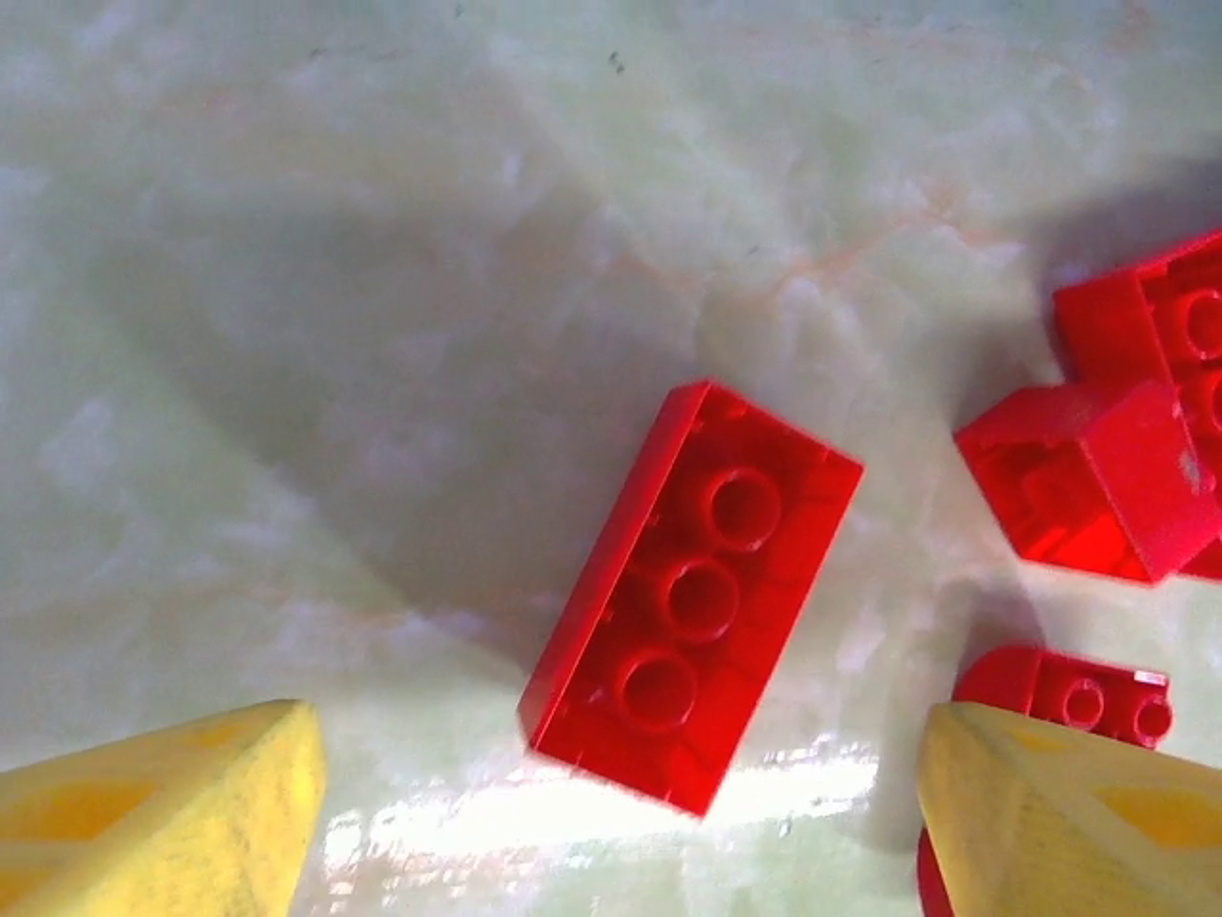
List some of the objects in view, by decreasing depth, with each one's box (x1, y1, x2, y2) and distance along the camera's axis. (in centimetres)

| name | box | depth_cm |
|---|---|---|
| red toy brick | [1054, 231, 1222, 382] | 14.1 |
| red toy brick | [916, 646, 1172, 917] | 13.9 |
| red toy brick | [957, 382, 1222, 583] | 12.5 |
| red toy brick | [519, 382, 863, 816] | 12.3 |

